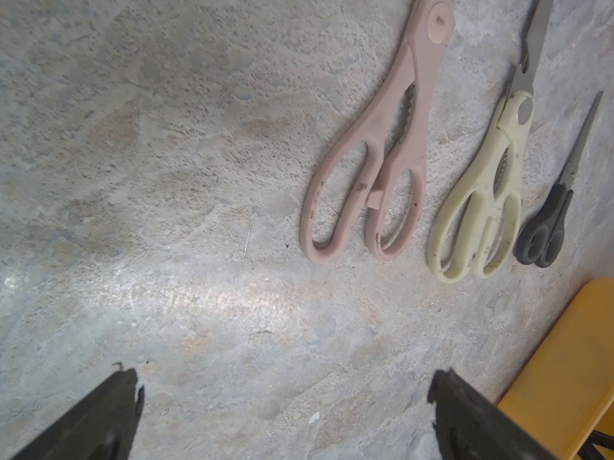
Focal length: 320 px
Query: Left/right offset of the scissors seen at 432,22 with respect to the end effector?
Result: Right 6.8 centimeters.
Query: How far is the scissors seen at 432,22 beyond where the jaws currently end, along the gripper axis?
Result: 10.7 centimeters.
Query: I'm the arm. In my wrist camera, how far is the scissors seen at 432,22 above or below where I'm pointing?
Result: Up 9.2 centimeters.
